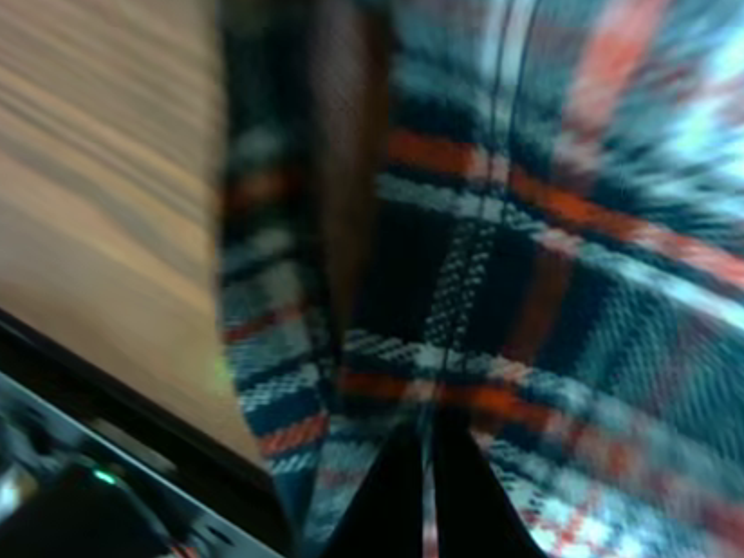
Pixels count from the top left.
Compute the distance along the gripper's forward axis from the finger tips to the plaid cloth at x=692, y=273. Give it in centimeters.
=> 4.7
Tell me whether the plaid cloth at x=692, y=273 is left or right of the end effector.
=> right
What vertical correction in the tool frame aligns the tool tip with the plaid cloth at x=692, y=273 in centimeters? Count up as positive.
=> 0.7
